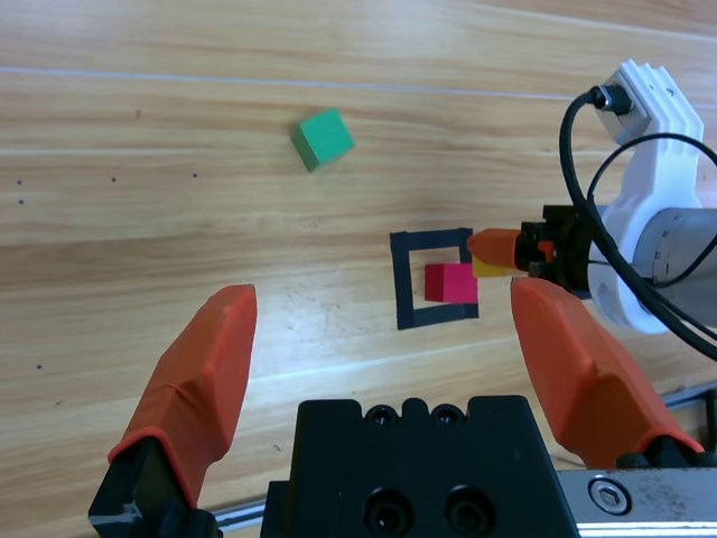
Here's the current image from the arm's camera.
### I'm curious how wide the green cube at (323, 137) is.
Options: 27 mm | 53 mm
53 mm

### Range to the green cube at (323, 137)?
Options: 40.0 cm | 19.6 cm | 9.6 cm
40.0 cm

